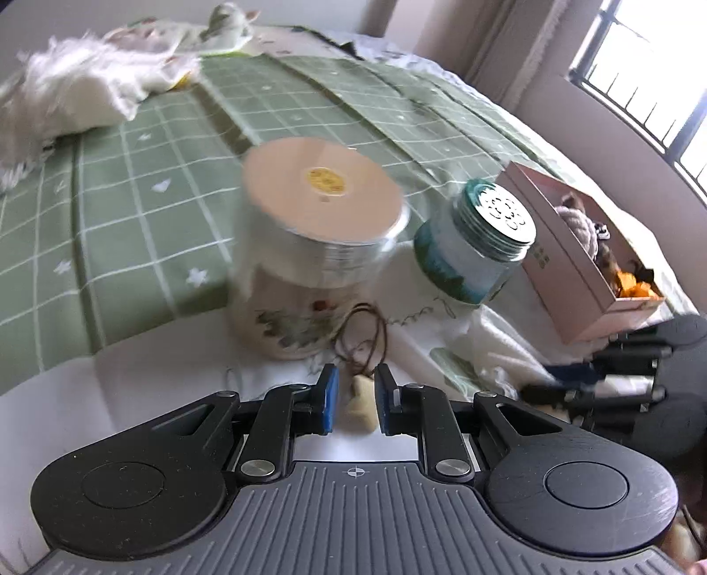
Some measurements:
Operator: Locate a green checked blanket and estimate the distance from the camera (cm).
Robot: column 133, row 199, 21.2 cm
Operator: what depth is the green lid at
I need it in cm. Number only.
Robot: 21.5
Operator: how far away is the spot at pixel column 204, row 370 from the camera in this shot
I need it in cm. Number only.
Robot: 16.5
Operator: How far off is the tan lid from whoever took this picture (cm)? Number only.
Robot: 13.1
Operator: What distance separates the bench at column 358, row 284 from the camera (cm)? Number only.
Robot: Can't see any bench.
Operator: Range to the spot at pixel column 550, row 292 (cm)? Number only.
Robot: 28.1
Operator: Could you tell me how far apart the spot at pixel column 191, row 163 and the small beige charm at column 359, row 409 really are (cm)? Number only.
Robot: 24.8
